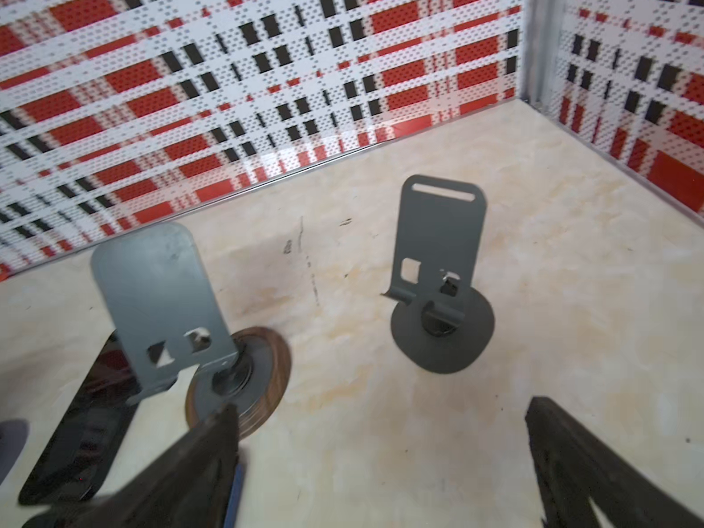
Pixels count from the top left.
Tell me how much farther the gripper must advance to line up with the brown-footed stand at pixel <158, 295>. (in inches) 4.2
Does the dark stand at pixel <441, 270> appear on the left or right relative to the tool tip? right
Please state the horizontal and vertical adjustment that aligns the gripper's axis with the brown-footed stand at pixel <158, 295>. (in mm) left: 150 and down: 26
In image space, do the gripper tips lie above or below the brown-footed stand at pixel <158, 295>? below
